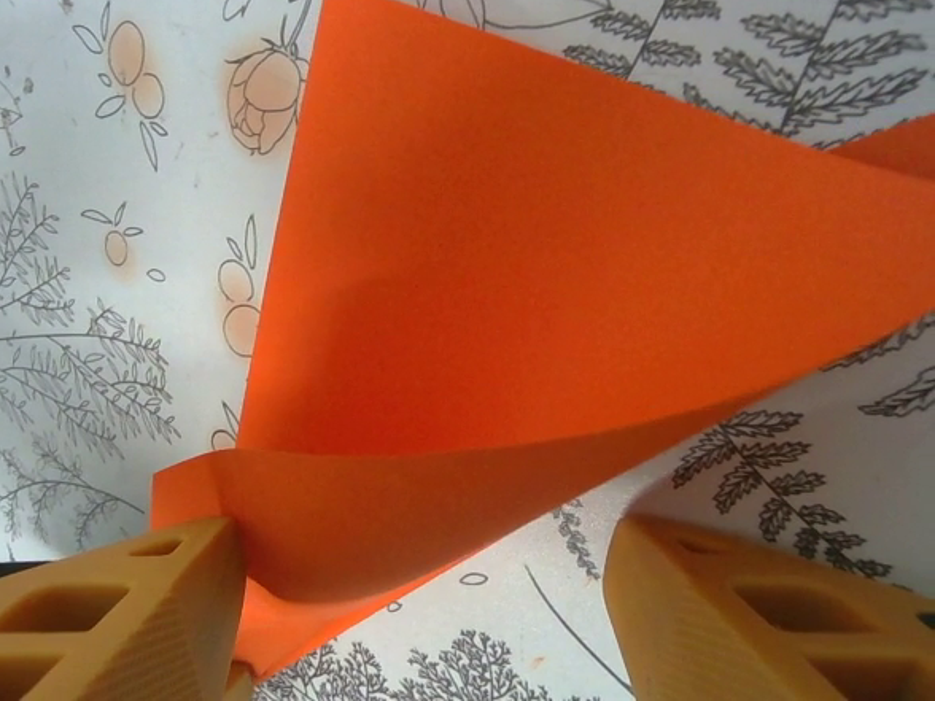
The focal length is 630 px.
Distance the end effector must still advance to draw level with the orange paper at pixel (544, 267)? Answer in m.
Looking down the gripper's axis, the fingertips are behind the orange paper at pixel (544, 267) by 0.01 m.
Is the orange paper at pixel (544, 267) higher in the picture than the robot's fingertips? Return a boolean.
True.
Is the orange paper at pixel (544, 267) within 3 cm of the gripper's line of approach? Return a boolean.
false
